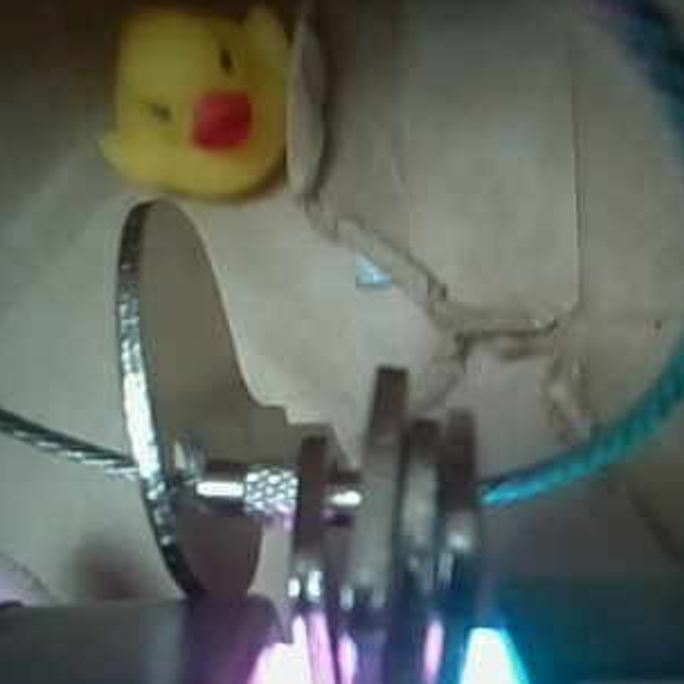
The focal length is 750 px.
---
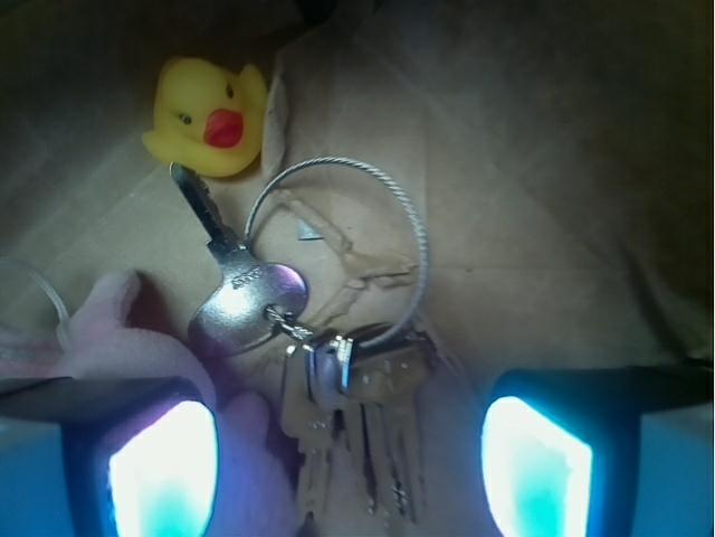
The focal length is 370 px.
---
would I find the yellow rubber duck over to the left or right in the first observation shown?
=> left
